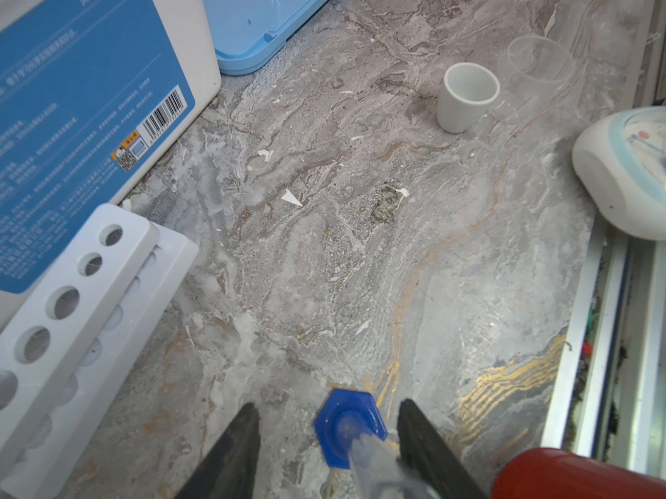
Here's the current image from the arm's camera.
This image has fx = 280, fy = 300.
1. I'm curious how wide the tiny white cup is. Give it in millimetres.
40
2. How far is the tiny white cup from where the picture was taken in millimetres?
245
